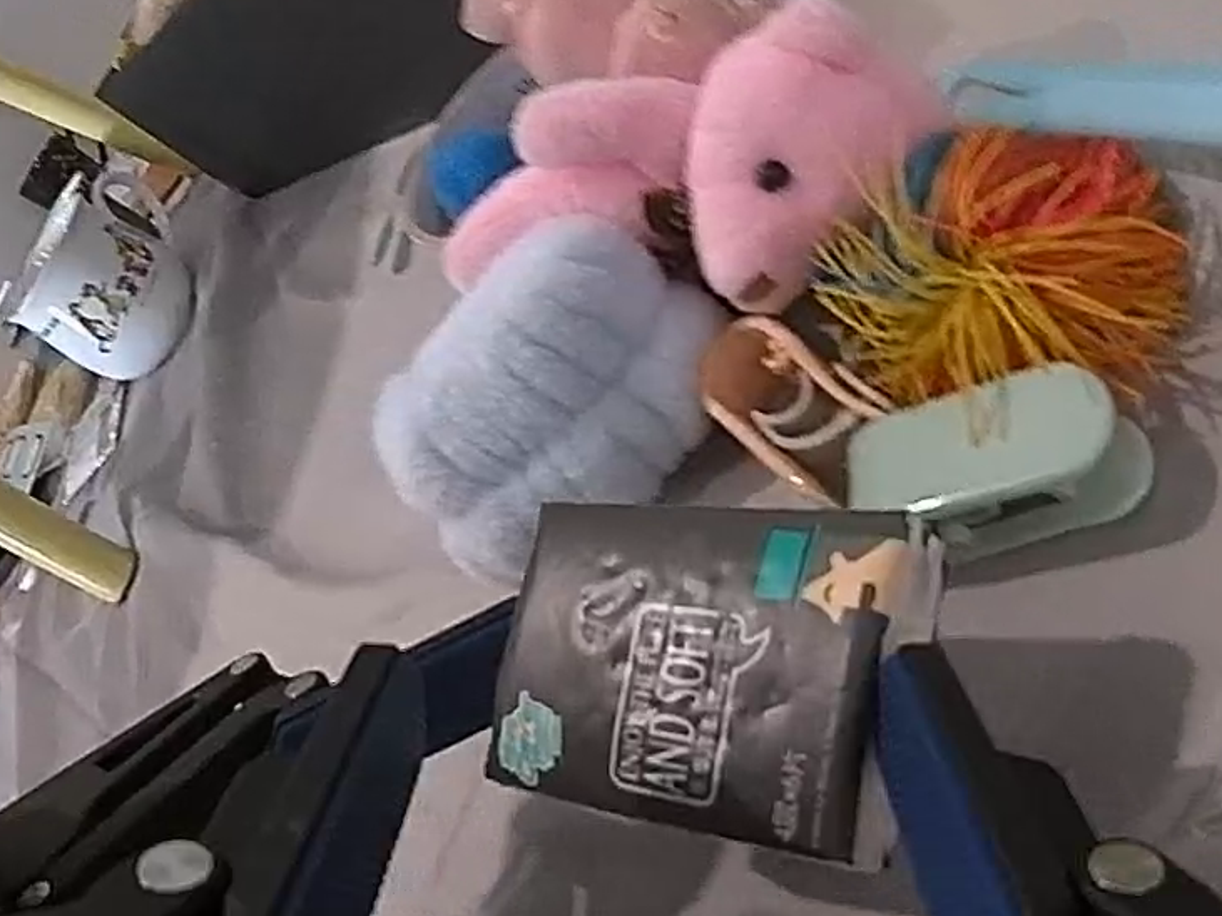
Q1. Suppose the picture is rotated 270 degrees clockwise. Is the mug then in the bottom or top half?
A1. Bottom

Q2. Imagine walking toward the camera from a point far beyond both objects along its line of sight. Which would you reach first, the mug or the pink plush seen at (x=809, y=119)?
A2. The mug

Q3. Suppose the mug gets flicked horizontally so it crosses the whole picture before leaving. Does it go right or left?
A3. Right

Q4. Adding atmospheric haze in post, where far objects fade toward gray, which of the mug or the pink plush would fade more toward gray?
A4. The mug

